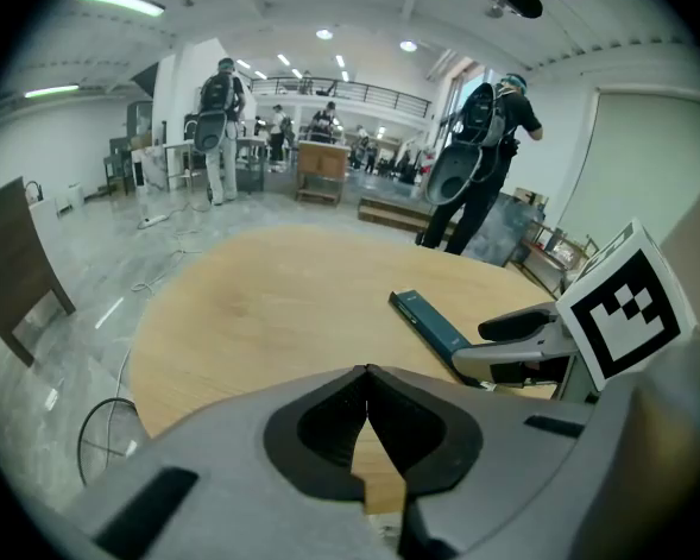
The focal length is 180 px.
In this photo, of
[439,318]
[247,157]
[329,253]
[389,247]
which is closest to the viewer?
[439,318]

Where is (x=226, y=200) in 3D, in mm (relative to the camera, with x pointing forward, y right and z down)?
(1900, -1536, -972)

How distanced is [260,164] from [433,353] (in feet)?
9.944

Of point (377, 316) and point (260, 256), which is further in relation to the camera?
point (260, 256)

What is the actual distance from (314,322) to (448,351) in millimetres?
163

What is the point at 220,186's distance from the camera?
1.727 m

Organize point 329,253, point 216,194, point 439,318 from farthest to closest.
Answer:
point 216,194
point 329,253
point 439,318

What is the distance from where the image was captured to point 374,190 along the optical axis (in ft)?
8.000

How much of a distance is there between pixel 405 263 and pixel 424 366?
0.770 ft

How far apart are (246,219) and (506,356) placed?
1893 millimetres

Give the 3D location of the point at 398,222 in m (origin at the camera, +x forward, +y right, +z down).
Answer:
(2.014, 0.568, -0.673)

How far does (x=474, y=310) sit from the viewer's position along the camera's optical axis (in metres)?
0.284

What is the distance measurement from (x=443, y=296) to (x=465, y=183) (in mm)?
927

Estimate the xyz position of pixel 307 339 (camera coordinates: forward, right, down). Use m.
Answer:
(0.193, -0.048, 0.066)

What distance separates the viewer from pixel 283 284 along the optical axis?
10.06 inches

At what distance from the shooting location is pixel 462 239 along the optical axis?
1.112 meters

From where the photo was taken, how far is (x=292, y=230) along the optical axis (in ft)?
1.339

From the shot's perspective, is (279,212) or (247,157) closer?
(279,212)

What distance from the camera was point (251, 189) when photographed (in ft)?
7.679

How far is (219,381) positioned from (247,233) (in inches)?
12.27

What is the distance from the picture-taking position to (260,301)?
8.76 inches

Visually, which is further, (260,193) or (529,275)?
(260,193)

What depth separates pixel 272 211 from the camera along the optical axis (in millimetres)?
1799
